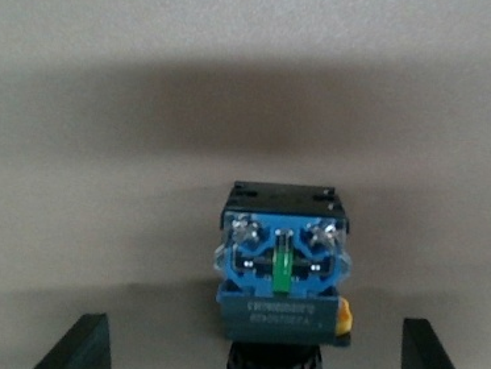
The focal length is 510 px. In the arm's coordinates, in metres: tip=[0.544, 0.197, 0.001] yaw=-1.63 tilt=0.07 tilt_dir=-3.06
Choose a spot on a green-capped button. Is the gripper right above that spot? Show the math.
Green-capped button: pixel (281, 282)
Going straight down, the gripper lands at: (260, 331)
Offset right in the picture ≈ 0.007 m
Offset up in the picture ≈ 0.026 m
Picture right, in the arm's axes = (cos(yaw), sin(yaw)) = (cos(-1.63), sin(-1.63)) = (-0.059, -0.998)
Picture up, in the arm's axes = (-sin(yaw), cos(yaw)) = (0.998, -0.059)
Move = offset right · picture right + offset up · picture up = 0.007 · (-0.059, -0.998) + 0.026 · (0.998, -0.059) = (0.026, -0.009) m
New position = tip + move = (0.544, 0.197) + (0.026, -0.009) = (0.570, 0.188) m
Length of the move = √(0.026² + (-0.009)²) = 0.028 m
Lined up (within 0.02 m)? 0.028 ≥ 0.02, so no
